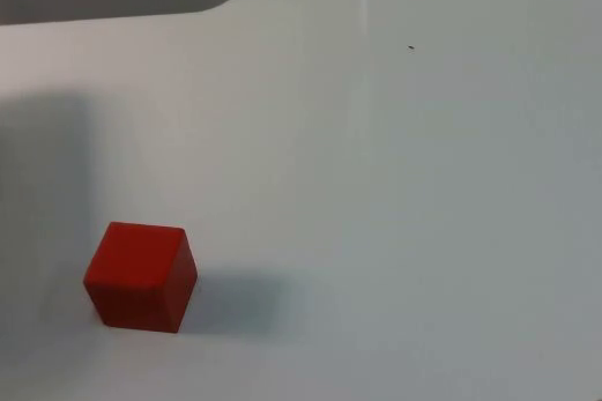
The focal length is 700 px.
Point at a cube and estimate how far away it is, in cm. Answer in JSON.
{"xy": [140, 276], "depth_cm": 42.0}
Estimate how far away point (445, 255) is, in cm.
49.6
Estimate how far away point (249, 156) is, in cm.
56.8
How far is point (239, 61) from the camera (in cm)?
65.4
